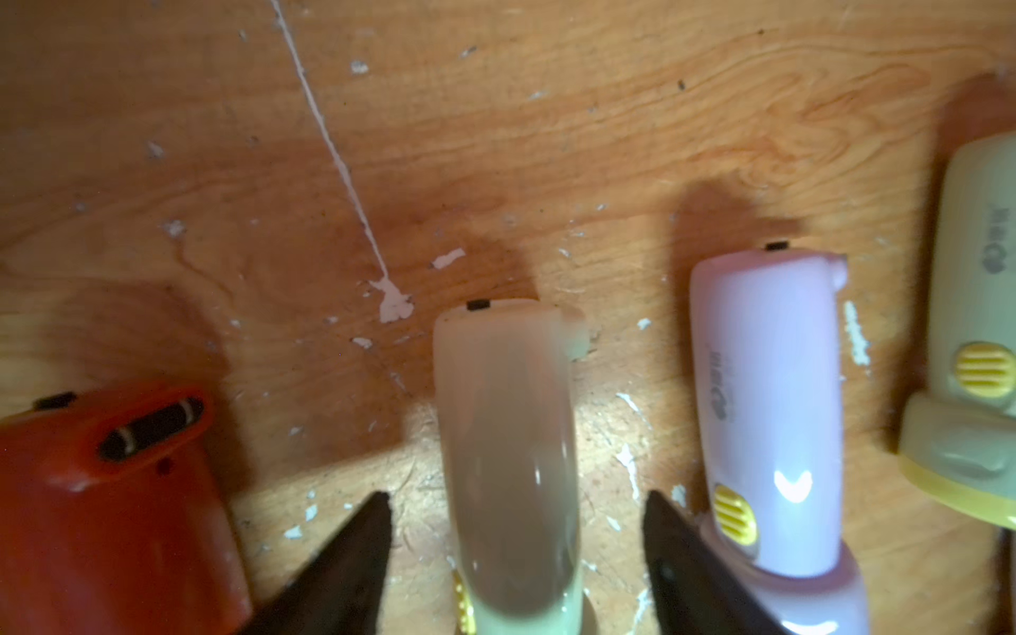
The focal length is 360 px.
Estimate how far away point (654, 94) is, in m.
0.110
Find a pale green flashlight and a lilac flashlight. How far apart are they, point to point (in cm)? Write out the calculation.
Pale green flashlight: at (503, 429), depth ≈ 8.1 cm
Lilac flashlight: at (769, 412), depth ≈ 10.0 cm
Offset across the image ≈ 7.4 cm
Depth offset = 10.0 - 8.1 = 1.9 cm
Distance = sqrt(offset across the image^2 + depth offset^2) = sqrt(7.4^2 + 1.9^2) = 7.6 cm
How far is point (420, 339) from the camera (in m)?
0.109
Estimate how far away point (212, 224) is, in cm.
9.4
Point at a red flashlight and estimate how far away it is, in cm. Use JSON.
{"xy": [110, 496], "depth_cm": 7.2}
